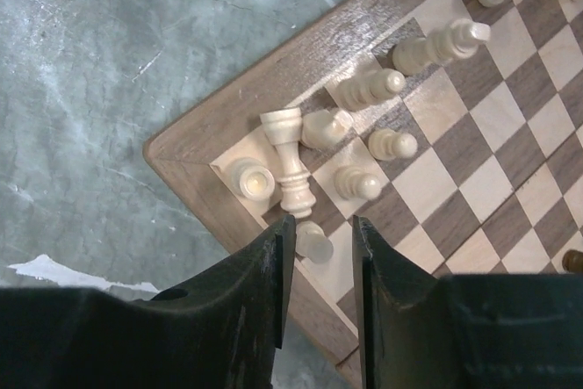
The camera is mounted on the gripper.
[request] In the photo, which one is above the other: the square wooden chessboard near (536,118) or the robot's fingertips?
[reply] The square wooden chessboard near (536,118).
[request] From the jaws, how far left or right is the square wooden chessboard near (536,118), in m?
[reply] Right by 0.126 meters.
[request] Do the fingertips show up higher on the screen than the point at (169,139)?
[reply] No.
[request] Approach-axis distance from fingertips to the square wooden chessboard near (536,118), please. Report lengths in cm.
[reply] About 9.3 centimeters.
